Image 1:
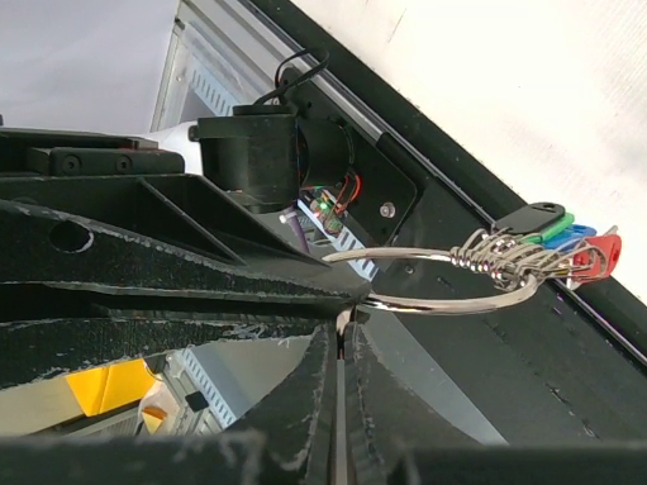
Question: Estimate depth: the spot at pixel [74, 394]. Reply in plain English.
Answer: Roughly 242.6 cm.

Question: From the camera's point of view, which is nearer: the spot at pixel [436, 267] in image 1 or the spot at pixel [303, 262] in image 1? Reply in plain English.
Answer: The spot at pixel [303, 262] in image 1 is in front.

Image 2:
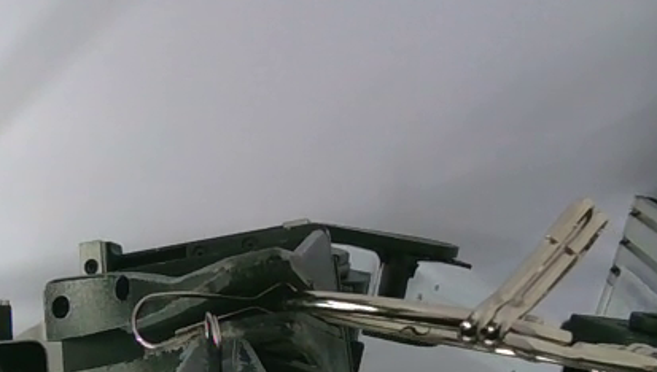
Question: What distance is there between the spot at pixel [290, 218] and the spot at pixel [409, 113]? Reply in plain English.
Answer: They're about 15.7 cm apart.

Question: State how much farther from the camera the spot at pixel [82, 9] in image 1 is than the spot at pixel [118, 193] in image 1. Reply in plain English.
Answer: I'd say 43.7 cm.

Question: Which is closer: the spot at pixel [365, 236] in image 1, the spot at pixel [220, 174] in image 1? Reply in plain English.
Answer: It's the spot at pixel [220, 174] in image 1.

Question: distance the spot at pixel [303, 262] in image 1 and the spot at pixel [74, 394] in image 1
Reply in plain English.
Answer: Around 259.2 cm, point to point.

